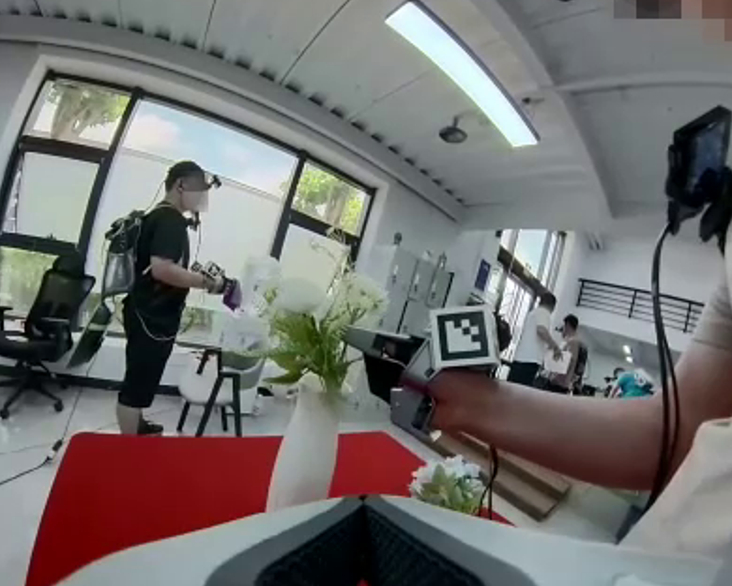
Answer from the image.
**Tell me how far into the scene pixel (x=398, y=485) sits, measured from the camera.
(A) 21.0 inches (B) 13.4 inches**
A

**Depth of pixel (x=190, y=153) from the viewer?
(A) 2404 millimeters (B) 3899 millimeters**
A

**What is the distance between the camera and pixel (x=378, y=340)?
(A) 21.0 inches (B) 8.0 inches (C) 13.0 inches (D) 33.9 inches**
C

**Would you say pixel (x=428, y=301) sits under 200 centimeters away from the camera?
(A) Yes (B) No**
B

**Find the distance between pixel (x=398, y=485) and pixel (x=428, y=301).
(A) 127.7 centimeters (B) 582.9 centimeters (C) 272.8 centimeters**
C

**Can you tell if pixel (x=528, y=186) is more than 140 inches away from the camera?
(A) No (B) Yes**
A

